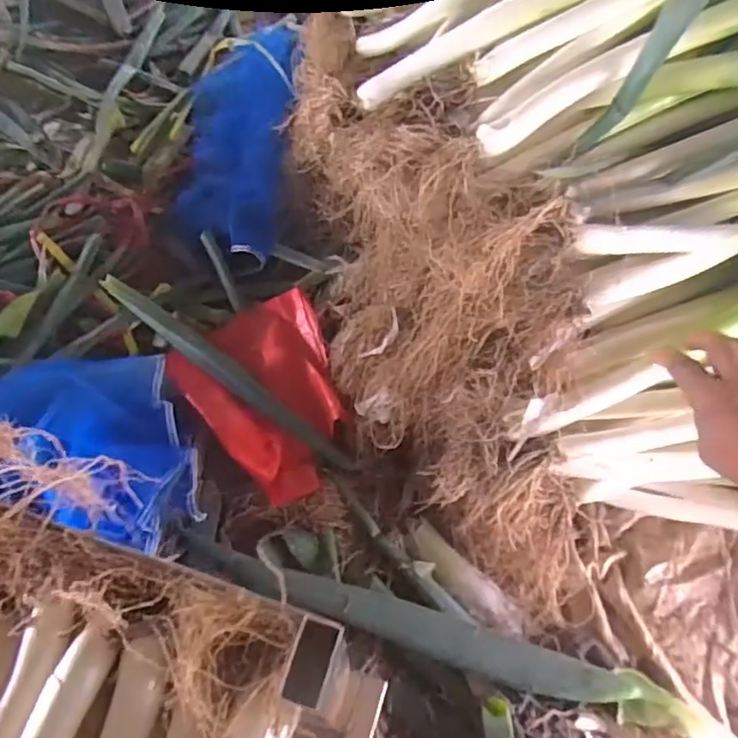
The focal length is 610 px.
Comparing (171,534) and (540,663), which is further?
(171,534)

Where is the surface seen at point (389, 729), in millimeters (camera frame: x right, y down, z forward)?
(19, 336, 564)

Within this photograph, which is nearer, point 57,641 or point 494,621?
point 57,641

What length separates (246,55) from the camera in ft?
3.05

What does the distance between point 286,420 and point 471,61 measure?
1.387ft

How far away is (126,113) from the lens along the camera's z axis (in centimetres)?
97.2

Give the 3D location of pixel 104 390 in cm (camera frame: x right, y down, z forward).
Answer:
(-30.1, 2.5, 68.9)

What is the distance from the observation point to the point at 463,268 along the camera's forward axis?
561 millimetres

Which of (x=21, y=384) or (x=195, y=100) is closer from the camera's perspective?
(x=21, y=384)

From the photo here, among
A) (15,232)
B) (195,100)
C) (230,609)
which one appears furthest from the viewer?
(195,100)

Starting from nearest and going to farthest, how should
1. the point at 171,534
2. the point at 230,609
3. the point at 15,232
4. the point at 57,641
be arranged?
the point at 230,609
the point at 57,641
the point at 171,534
the point at 15,232

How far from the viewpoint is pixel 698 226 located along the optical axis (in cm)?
56.0

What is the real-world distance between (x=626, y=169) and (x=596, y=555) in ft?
1.28

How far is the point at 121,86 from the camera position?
986 millimetres

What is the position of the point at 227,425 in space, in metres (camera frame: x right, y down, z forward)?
(-0.163, 0.065, 0.698)

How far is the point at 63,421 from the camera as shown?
0.64 metres

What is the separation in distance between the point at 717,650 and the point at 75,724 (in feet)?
1.85

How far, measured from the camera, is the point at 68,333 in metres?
0.77

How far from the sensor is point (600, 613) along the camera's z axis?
1.979 ft

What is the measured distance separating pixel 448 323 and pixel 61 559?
0.37 metres

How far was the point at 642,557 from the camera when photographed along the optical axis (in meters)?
0.63

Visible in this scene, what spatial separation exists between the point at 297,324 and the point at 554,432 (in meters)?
0.35

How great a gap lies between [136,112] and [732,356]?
0.93m
